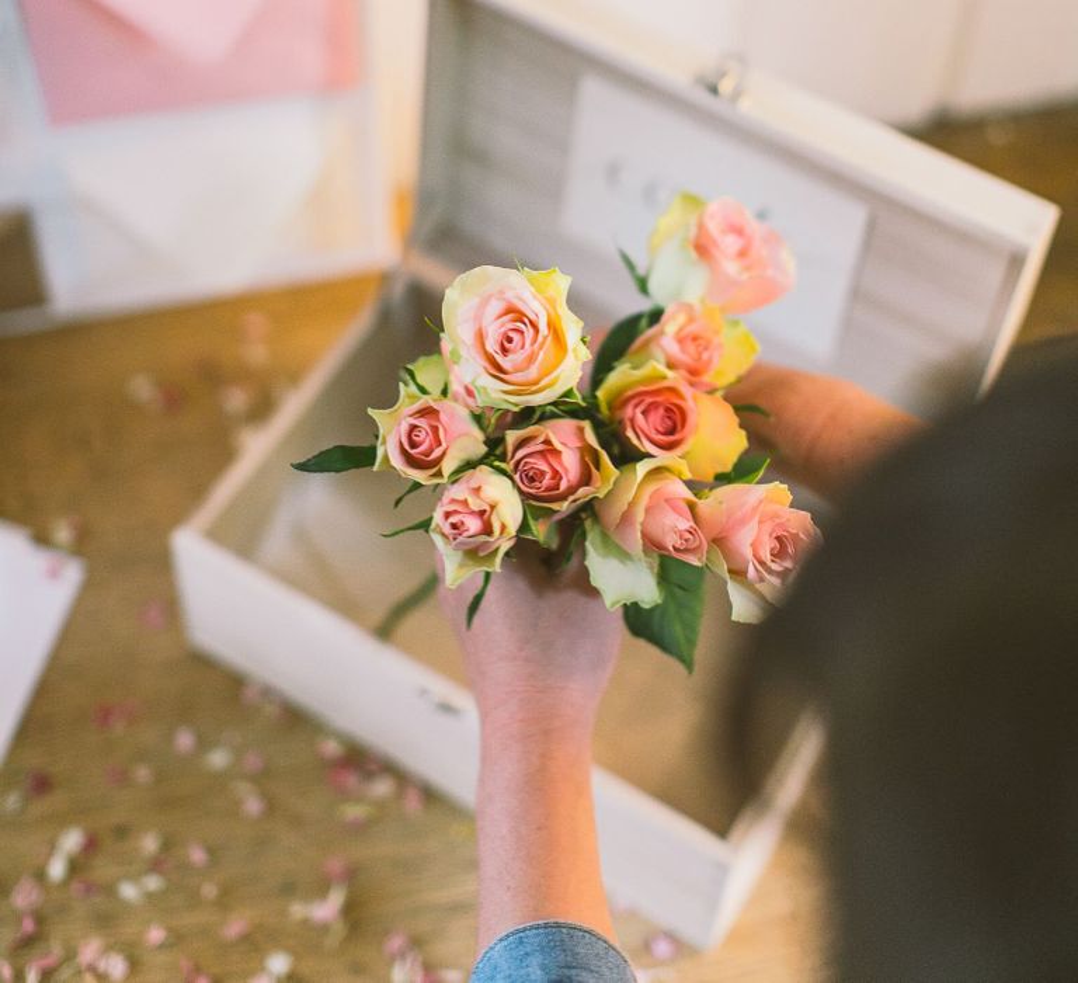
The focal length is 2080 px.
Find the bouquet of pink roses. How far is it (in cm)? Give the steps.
Position in the image: (605, 434)
Edges: (298, 464), (761, 409)
Size in the image = sqrt((761 - 298)^2 + (464 - 409)^2) = 466 px
Physical size: about 20.0 cm
Depth = focal length * physical size / size in the image = 2080 * 20.0 / 466 = 89.3 cm
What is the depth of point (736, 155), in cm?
114.6
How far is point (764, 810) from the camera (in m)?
1.100
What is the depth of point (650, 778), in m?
1.194
